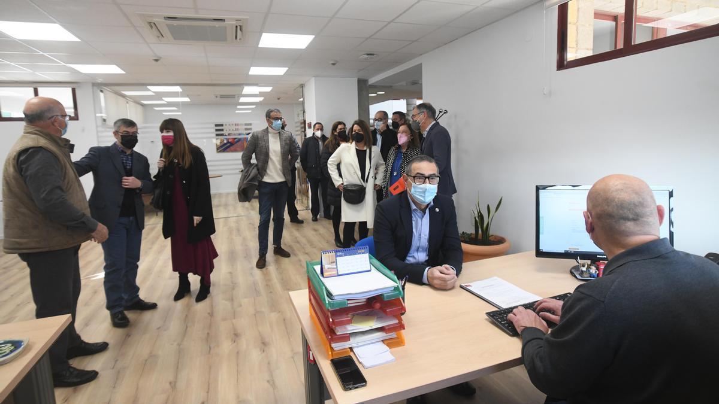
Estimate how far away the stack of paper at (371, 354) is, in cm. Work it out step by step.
Endpoints: (356, 358), (390, 350)
Physical size: about 11.2 cm
Size in pixels = sqrt((390 - 356)^2 + (358 - 350)^2) = 35 px
Focal length: about 380 px
Depth = focal length * physical size / size in pixels = 380 * 11.2 / 35 = 121.6 cm
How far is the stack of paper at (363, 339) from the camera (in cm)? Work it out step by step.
Endpoints: (331, 346), (395, 332)
Physical size: about 22.3 cm
Size in pixels = sqrt((395 - 331)^2 + (346 - 332)^2) = 66 px
Depth = focal length * physical size / size in pixels = 380 * 22.3 / 66 = 128.4 cm
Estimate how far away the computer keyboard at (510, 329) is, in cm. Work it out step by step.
Endpoints: (485, 315), (571, 294)
Physical size: about 32.8 cm
Size in pixels = sqrt((571 - 485)^2 + (315 - 294)^2) = 89 px
Depth = focal length * physical size / size in pixels = 380 * 32.8 / 89 = 140.0 cm
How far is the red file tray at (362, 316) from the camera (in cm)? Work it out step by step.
Endpoints: (312, 315), (405, 328)
Physical size: about 31.7 cm
Size in pixels = sqrt((405 - 312)^2 + (328 - 315)^2) = 94 px
Depth = focal length * physical size / size in pixels = 380 * 31.7 / 94 = 128.1 cm
